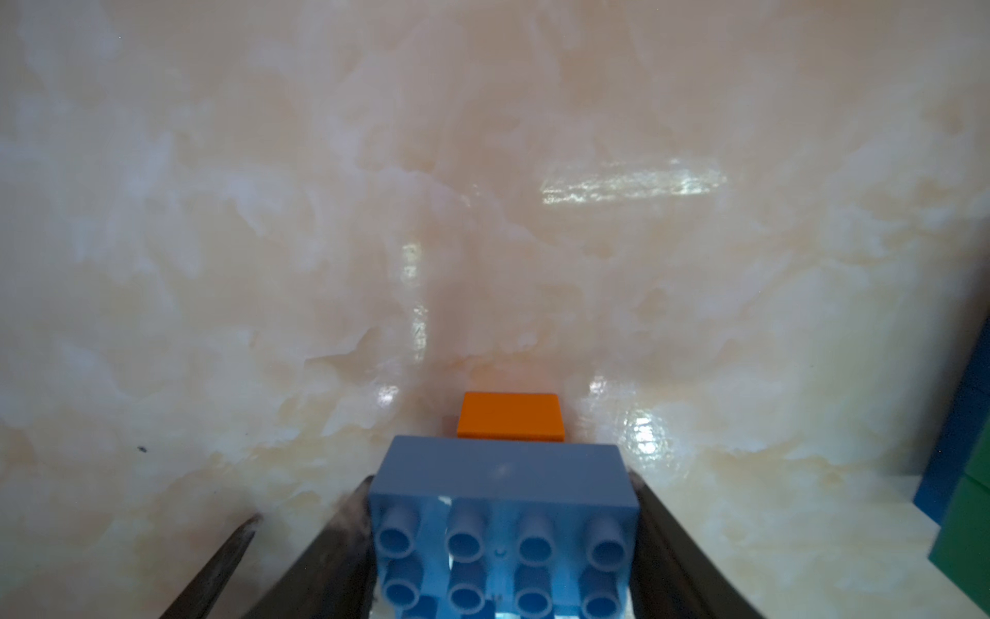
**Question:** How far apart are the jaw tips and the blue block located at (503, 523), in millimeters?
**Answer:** Roughly 23 millimeters.

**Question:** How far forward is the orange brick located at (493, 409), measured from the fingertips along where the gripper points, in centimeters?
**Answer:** Roughly 2.3 centimeters.

